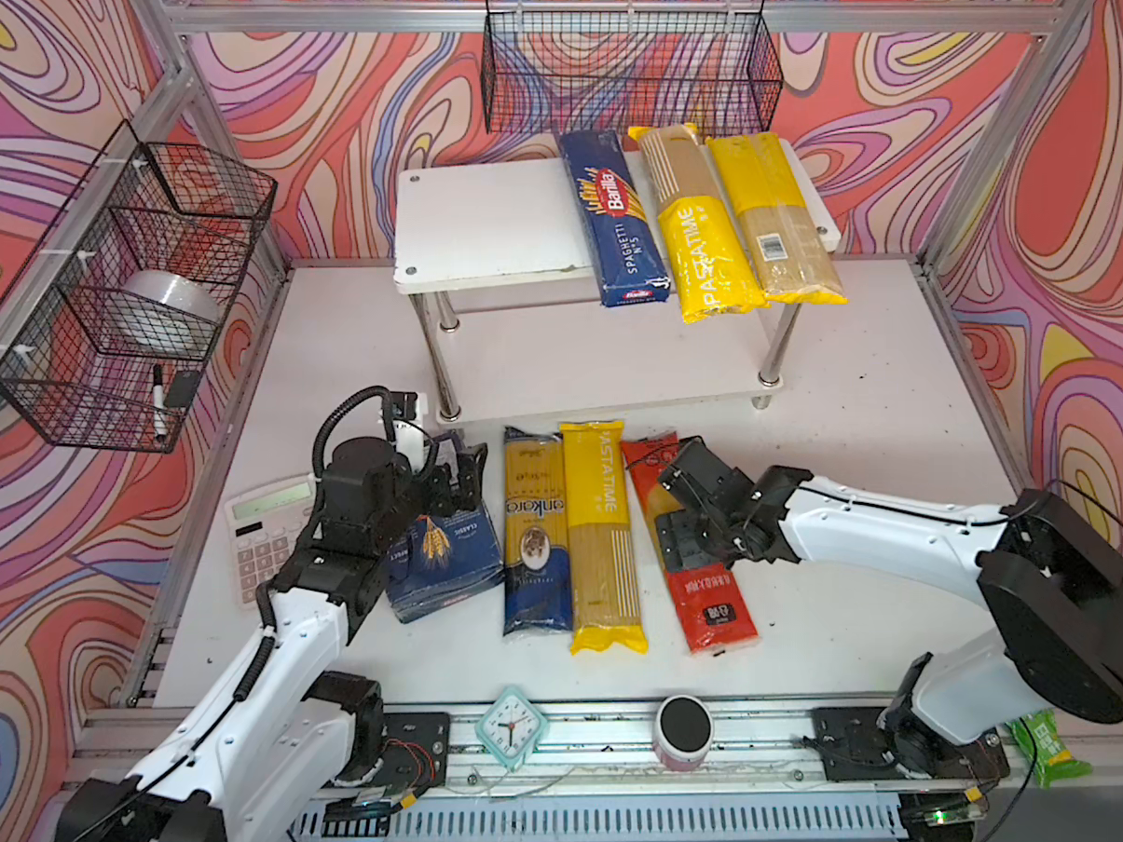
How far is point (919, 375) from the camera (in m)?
1.082
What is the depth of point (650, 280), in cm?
68.6
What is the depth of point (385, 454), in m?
0.653
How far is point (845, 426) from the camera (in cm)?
103.1
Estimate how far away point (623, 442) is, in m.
0.987
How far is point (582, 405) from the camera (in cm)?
97.0
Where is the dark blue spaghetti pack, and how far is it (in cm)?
(629, 257), 69.9 cm
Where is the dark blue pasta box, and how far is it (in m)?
(435, 562), 0.818 m
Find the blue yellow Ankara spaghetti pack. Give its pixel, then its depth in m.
(538, 558), 0.868 m
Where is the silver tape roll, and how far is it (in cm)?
(202, 302), 74.8 cm
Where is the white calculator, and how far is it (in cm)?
(265, 522), 88.9 cm
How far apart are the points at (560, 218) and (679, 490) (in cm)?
33.3
